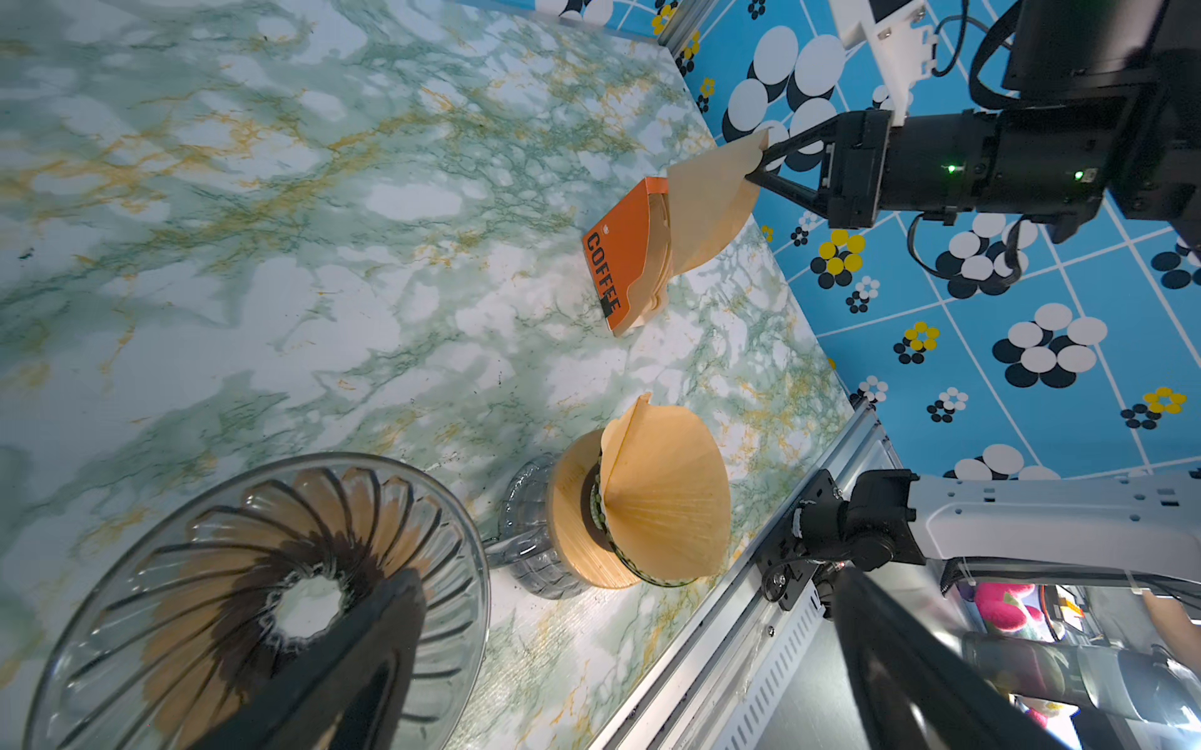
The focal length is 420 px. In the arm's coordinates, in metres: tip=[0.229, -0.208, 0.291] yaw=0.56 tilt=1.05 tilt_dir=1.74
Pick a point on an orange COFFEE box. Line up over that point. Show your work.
Orange COFFEE box: at (618, 260)
Where the gripper would land: (487, 583)
Offset right in the image: about 0.139 m
Offset up in the image: about 0.284 m
Image right, in the arm's axes = (cos(yaw), sin(yaw)) = (cos(0.56), sin(0.56)) = (0.847, 0.531)
Image up, in the arm's axes = (-sin(yaw), cos(yaw)) = (-0.531, 0.847)
Move = offset right * image right + offset up * image up = 0.139 * (0.847, 0.531) + 0.284 * (-0.531, 0.847) = (-0.033, 0.314) m
Goal = tip + move = (0.229, -0.208) + (-0.033, 0.314) = (0.196, 0.106) m
Length of the move = sqrt((-0.033)^2 + 0.314^2) = 0.316 m
Lined up before moving (within 0.02 m)? 0.316 >= 0.02, so no
